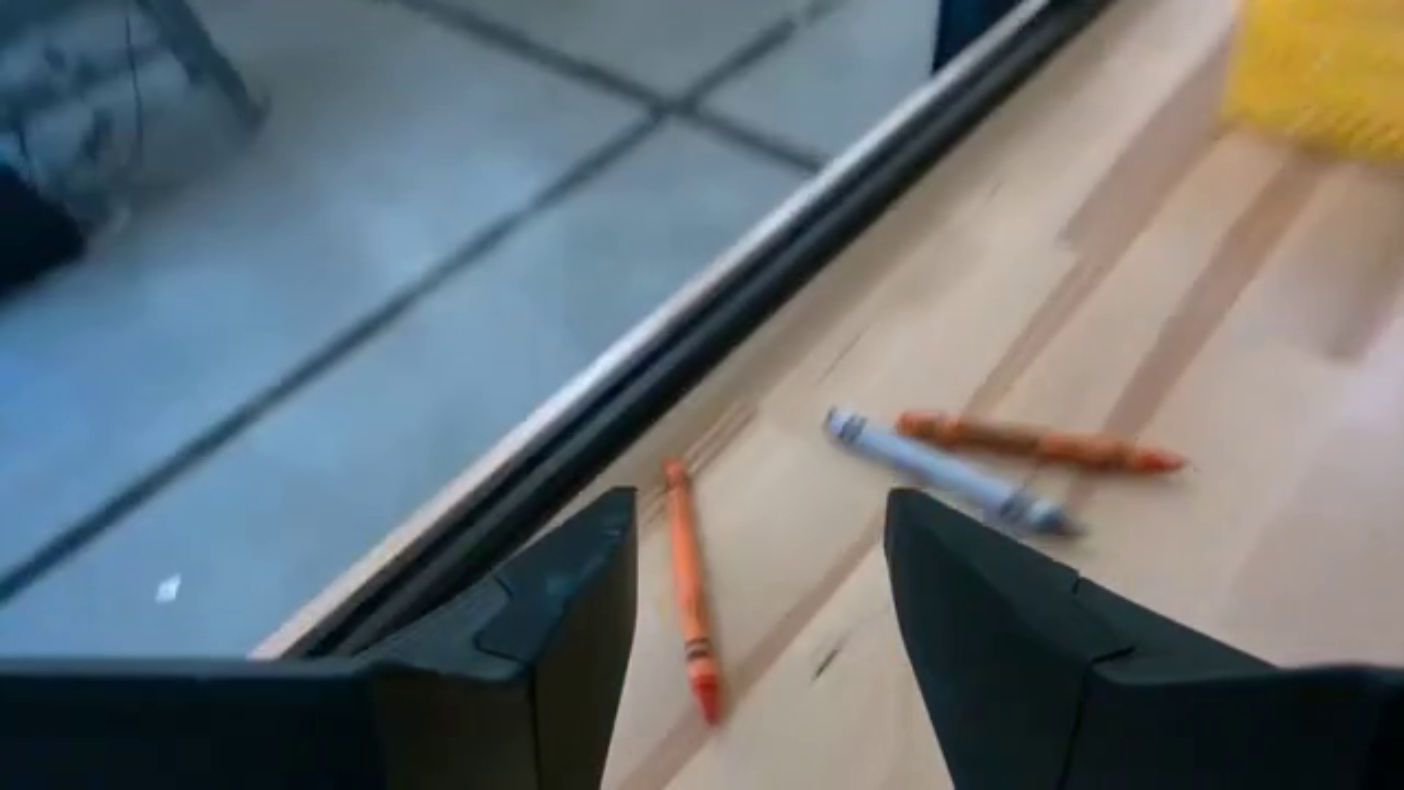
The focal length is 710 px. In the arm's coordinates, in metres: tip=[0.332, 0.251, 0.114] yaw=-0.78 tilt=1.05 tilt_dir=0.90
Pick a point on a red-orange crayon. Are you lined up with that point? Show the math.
Red-orange crayon: pixel (705, 679)
Going straight down, the gripper lands at: (820, 736)
Offset right in the image ≈ -0.032 m
Offset up in the image ≈ 0.016 m
Image right, in the arm's axes = (cos(yaw), sin(yaw)) = (cos(-0.78), sin(-0.78)) = (0.711, -0.703)
Image up, in the arm's axes = (-sin(yaw), cos(yaw)) = (0.703, 0.711)
Move = offset right · image right + offset up · image up = -0.032 · (0.711, -0.703) + 0.016 · (0.703, 0.711) = (-0.012, 0.034) m
Goal = tip + move = (0.332, 0.251) + (-0.012, 0.034) = (0.320, 0.285) m
Distance to move = √((-0.012)² + 0.034²) = 0.036 m
Lined up (within 0.02 m)? 0.036 ≥ 0.02, so no
